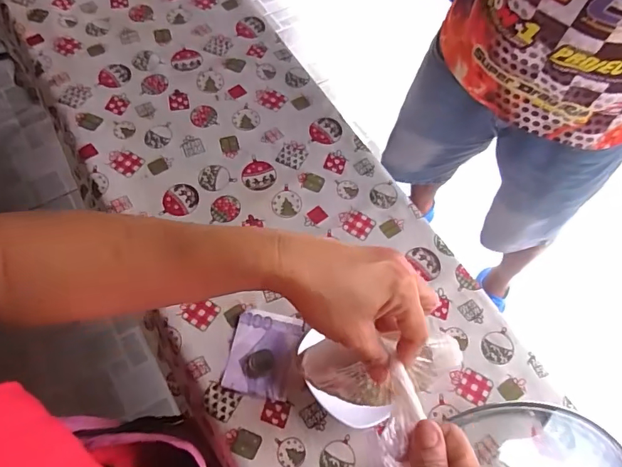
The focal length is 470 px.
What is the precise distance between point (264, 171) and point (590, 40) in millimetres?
430

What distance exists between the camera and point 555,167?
792mm

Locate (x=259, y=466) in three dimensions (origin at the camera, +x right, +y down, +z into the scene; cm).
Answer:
(-4.8, 21.6, 44.0)

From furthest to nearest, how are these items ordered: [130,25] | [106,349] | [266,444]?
1. [106,349]
2. [130,25]
3. [266,444]

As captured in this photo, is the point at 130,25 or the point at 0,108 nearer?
the point at 130,25

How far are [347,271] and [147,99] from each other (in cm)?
44.3

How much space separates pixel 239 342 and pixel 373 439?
0.760 ft

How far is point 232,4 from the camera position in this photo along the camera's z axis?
70.4 centimetres

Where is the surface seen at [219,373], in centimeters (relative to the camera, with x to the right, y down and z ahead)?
(-9.1, 14.0, 47.5)

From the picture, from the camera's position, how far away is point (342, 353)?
390 millimetres

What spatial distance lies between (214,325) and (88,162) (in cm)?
25.7

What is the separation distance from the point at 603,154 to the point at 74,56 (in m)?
0.80

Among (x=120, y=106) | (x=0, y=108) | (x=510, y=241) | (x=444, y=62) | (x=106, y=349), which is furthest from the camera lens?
(x=0, y=108)

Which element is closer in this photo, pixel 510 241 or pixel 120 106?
pixel 120 106

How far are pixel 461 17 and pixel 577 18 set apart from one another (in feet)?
0.67

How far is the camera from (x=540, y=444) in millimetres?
460

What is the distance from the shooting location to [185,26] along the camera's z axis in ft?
2.23

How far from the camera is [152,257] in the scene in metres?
0.30

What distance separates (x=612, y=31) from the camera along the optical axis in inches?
21.93

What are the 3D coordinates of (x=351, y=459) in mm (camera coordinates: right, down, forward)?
(38, 213, 447)

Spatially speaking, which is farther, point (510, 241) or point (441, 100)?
point (510, 241)

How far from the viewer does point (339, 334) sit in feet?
1.00

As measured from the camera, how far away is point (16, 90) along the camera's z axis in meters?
1.54
